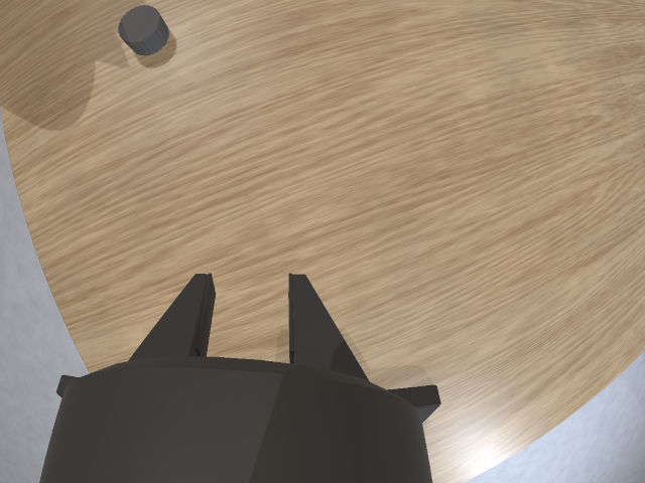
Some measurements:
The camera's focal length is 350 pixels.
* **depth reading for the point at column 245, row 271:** 0.191m
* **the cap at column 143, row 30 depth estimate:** 0.149m
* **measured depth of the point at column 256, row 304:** 0.194m
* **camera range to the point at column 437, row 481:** 0.229m
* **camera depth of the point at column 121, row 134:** 0.173m
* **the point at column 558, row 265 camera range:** 0.220m
